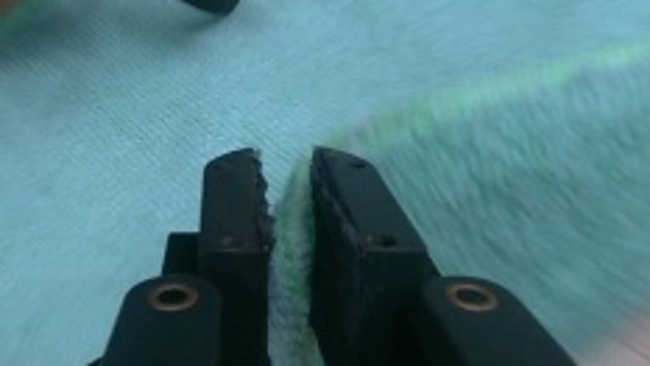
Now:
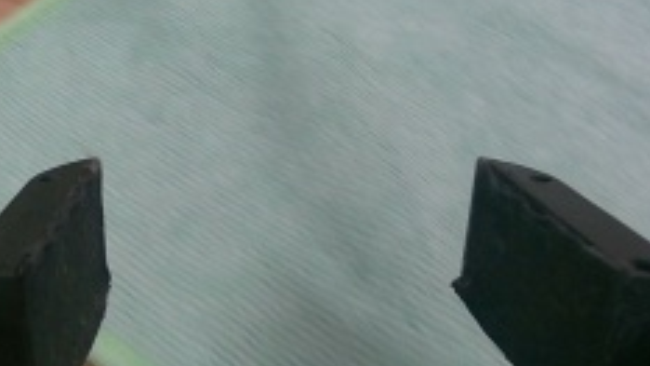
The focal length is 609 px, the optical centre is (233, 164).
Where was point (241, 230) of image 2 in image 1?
out of view
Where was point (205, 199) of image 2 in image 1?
hidden
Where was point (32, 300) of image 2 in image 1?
on the gripper
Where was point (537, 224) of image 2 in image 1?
on the gripper
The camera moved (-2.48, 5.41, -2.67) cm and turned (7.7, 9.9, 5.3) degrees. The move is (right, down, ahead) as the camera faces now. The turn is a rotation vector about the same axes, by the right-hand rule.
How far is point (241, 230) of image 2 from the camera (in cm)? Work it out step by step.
In image 1: out of view, so can't triangulate
Depth ≈ 15.6 cm
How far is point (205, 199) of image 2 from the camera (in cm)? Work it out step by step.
In image 1: hidden, so can't triangulate
Depth ≈ 16.3 cm
